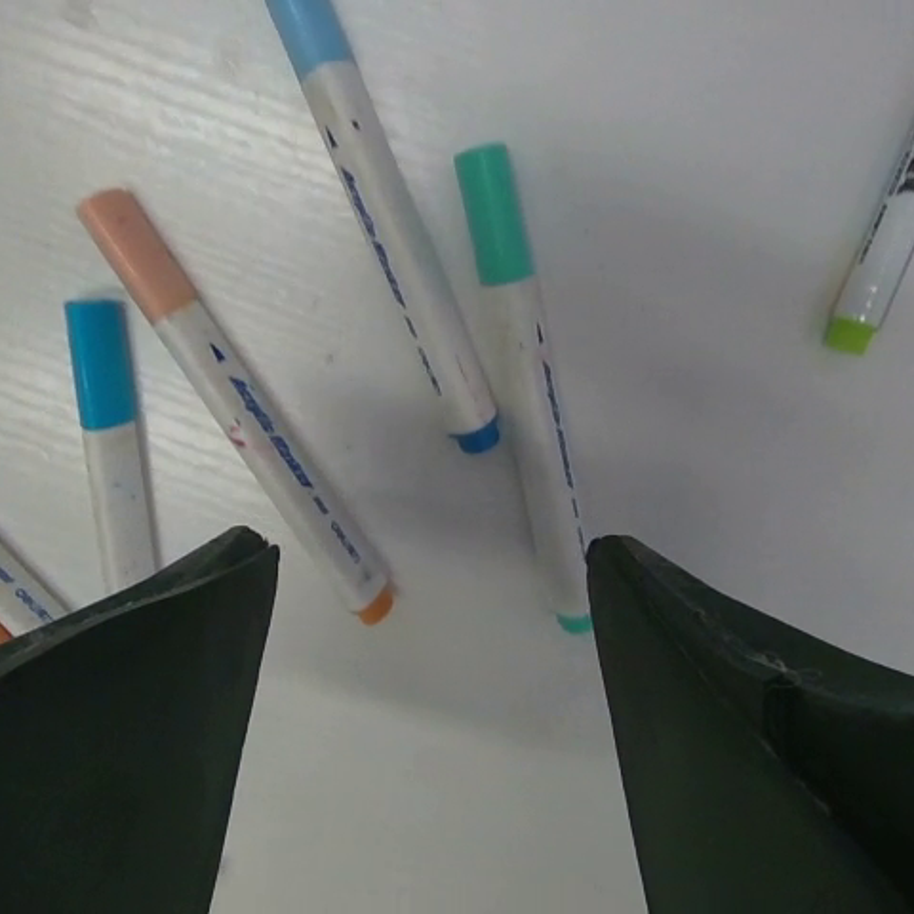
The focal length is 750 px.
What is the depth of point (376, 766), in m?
0.219
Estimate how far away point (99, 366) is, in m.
0.178
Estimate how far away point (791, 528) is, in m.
0.199
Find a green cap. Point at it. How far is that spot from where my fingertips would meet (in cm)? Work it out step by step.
Where the fingertips would meet: at (428, 545), depth ≈ 14.9 cm
Green cap: at (486, 166), depth ≈ 16.7 cm
Forward = object depth − fingertip depth = 16.7 − 14.9 = 1.8 cm
Right of the fingertips ≈ 1.3 cm
Down from the fingertips ≈ -8.2 cm
Straight-line distance = √(forward² + right² + down²) = √(1.8² + 1.3² + (-8.2)²) = 8.5 cm
